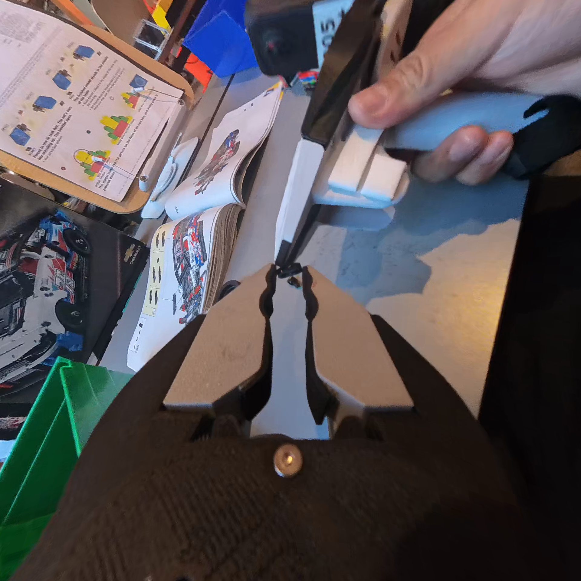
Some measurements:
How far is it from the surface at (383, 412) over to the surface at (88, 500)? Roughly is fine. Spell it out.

Seven centimetres

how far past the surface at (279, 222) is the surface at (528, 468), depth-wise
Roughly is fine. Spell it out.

Four centimetres

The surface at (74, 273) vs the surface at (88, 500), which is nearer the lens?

The surface at (88, 500)

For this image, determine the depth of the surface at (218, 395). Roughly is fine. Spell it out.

Seven centimetres

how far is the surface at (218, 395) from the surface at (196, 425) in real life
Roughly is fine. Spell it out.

One centimetre

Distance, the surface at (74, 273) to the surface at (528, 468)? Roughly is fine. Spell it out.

Seventy centimetres

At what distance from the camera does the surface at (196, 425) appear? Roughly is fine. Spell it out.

Six centimetres

